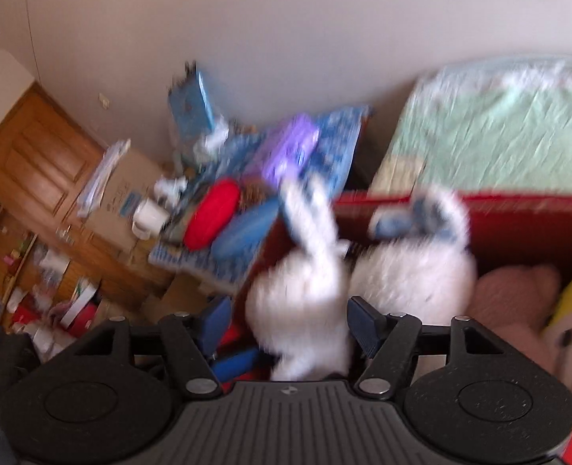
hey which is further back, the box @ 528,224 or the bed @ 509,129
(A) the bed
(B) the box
(A) the bed
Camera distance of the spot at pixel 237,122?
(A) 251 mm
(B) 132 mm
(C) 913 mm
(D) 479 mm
(C) 913 mm
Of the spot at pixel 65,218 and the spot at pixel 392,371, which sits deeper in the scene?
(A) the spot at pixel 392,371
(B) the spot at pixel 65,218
(B) the spot at pixel 65,218
